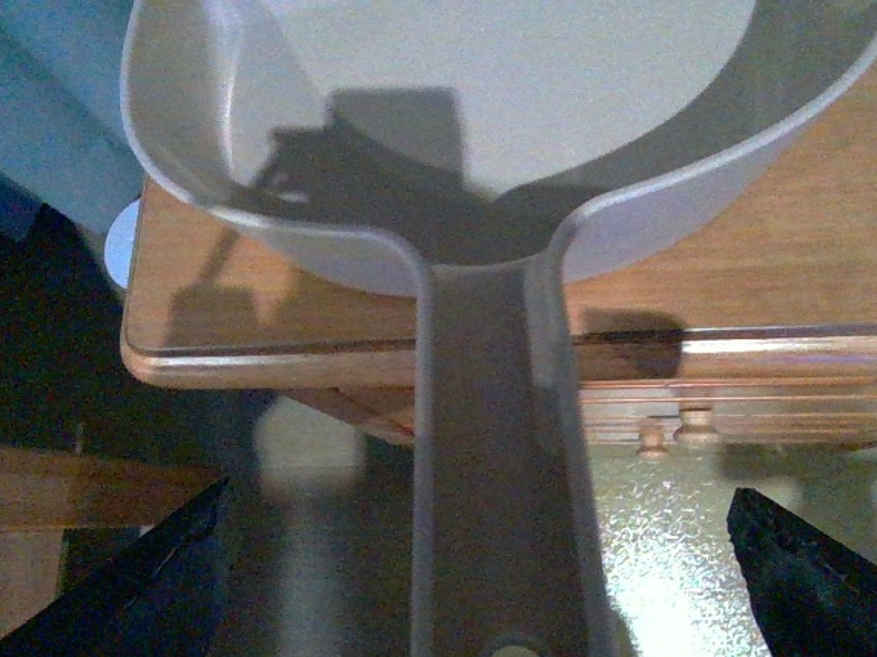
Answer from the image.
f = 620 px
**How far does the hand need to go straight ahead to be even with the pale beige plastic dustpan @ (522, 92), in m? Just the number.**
0.149

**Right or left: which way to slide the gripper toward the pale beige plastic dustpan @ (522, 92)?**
right

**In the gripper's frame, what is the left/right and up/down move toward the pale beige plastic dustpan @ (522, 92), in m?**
right: 0.023, then up: 0.049

